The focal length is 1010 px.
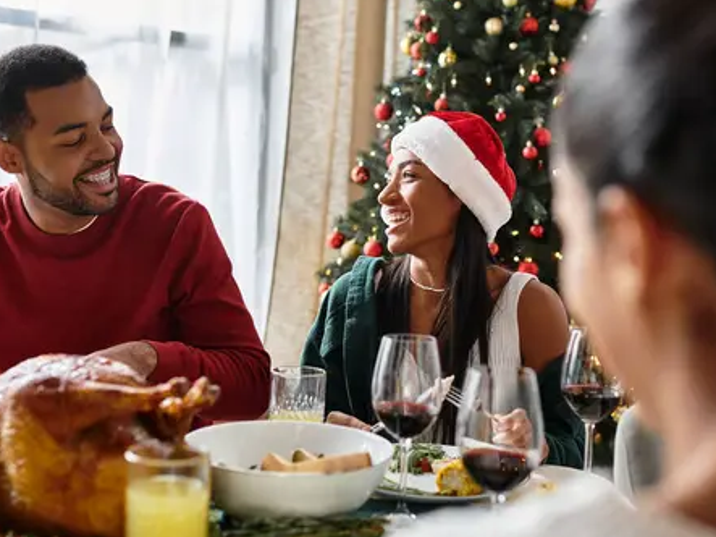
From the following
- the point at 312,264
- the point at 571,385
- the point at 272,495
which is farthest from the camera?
the point at 312,264

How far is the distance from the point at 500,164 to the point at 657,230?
188 centimetres

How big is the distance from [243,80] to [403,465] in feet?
9.70

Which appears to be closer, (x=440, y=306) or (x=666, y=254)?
(x=666, y=254)

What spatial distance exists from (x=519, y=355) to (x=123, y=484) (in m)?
1.19

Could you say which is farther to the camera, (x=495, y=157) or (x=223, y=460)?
(x=495, y=157)

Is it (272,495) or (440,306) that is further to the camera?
(440,306)

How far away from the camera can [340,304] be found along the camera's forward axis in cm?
218

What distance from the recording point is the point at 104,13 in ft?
11.9

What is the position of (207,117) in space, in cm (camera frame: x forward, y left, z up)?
(391, 58, 58)

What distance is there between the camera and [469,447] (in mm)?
1156

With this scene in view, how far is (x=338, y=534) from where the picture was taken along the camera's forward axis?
42.9 inches

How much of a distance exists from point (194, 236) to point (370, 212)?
1534 mm

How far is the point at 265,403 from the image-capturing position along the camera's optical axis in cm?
197

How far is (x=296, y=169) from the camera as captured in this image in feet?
13.6

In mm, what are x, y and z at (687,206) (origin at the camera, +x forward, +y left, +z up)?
(538, -175, 33)

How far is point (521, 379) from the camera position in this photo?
115cm

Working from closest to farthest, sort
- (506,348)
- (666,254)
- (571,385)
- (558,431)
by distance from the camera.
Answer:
(666,254), (571,385), (558,431), (506,348)

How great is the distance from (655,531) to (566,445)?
3.90 ft

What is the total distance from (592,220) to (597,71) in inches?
3.6

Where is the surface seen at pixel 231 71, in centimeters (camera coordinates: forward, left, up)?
(400, 50, 78)

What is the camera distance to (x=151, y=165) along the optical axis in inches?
149

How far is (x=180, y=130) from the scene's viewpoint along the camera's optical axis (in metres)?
3.83
